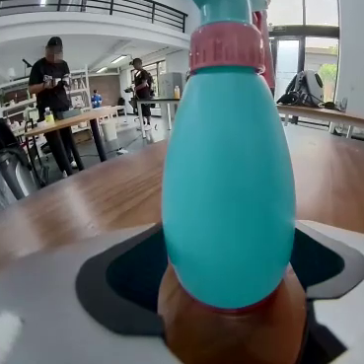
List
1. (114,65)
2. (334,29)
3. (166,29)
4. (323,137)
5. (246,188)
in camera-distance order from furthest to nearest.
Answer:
(114,65) → (166,29) → (334,29) → (323,137) → (246,188)

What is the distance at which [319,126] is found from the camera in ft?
8.135

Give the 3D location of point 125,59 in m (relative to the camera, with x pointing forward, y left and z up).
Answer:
(4.401, 2.350, 4.173)

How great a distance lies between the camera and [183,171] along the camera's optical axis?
0.078 metres

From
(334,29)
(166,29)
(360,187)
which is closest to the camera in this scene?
(360,187)

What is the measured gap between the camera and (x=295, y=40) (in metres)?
1.805

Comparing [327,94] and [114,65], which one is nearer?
[327,94]

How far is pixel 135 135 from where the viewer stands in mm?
3212

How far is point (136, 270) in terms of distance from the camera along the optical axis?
3.49 inches

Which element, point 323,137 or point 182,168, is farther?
point 323,137

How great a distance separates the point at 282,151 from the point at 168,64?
624.8cm

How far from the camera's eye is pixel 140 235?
0.097 meters

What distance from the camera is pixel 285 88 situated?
2.644 meters

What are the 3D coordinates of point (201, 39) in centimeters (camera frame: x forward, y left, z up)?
(5.8, -0.5, 7.6)

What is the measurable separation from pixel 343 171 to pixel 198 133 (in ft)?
0.956

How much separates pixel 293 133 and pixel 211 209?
459mm

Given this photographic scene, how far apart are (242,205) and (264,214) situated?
0.013 m

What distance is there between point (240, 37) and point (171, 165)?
3.13 inches

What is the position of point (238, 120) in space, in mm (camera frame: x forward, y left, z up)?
(60, -25, 28)

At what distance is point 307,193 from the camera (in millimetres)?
156

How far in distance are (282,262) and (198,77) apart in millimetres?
122

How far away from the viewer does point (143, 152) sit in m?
0.336
